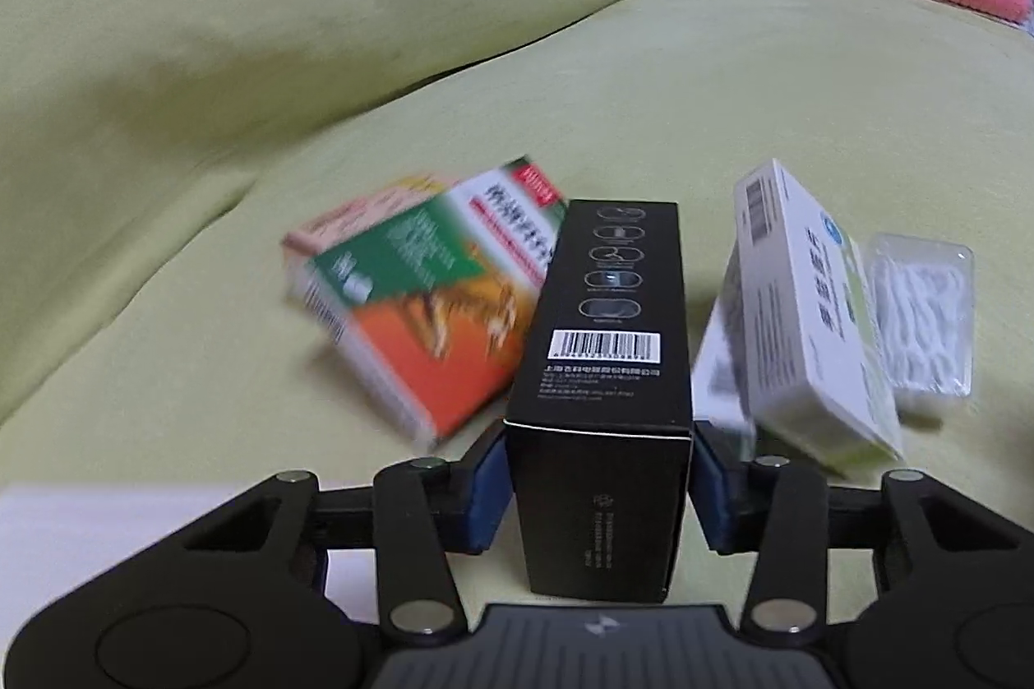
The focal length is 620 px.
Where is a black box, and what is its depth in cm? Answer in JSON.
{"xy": [601, 393], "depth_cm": 13.4}
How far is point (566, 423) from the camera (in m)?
0.126
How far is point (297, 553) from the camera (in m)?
0.070
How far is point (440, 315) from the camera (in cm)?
24.2
